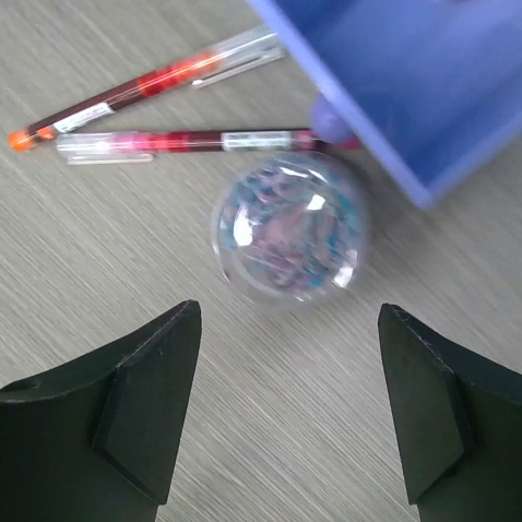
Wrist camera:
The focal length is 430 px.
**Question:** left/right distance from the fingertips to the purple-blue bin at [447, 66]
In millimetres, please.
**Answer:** right by 65 millimetres

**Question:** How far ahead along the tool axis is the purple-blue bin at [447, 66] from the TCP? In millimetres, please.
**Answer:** roughly 92 millimetres

